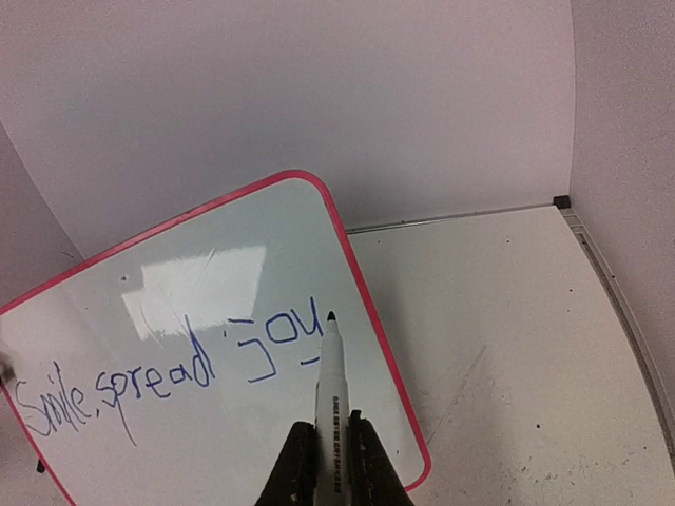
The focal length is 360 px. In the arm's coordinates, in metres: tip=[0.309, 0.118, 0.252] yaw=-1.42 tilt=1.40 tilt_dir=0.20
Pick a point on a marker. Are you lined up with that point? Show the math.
Marker: at (331, 406)
Going straight down, the gripper lands at: (337, 436)
Gap right in the picture ≈ 0.000 m
Gap up in the picture ≈ 0.007 m
Picture right, in the arm's axes = (cos(yaw), sin(yaw)) = (cos(-1.42), sin(-1.42)) = (0.150, -0.989)
Picture up, in the arm's axes = (-sin(yaw), cos(yaw)) = (0.989, 0.150)
Move = gap right · picture right + gap up · picture up = 0.000 · (0.150, -0.989) + 0.007 · (0.989, 0.150) = (0.007, 0.001) m
Goal = tip + move = (0.309, 0.118) + (0.007, 0.001) = (0.316, 0.119) m
Length of the move = √(0.007² + 0.001²) = 0.007 m
Lined up (within 0.02 m)? 0.007 < 0.02, so yes
